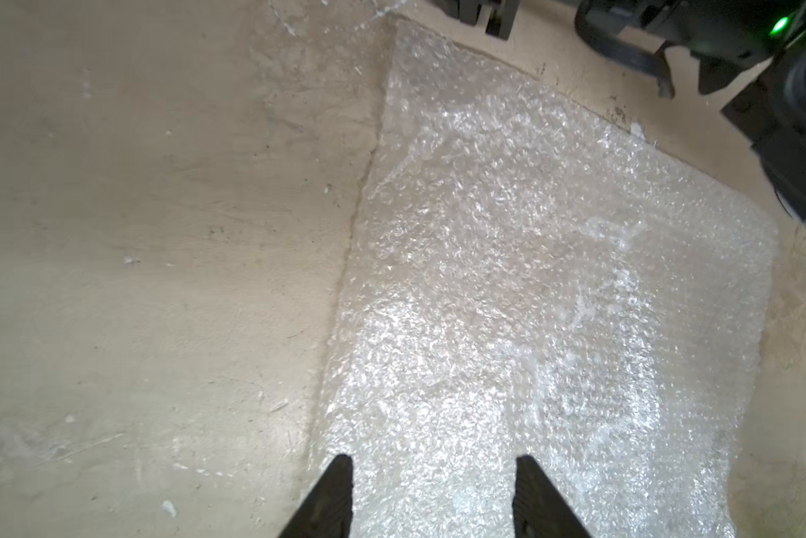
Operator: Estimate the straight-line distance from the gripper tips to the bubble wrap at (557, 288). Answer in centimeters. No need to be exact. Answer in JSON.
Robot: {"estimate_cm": 18}
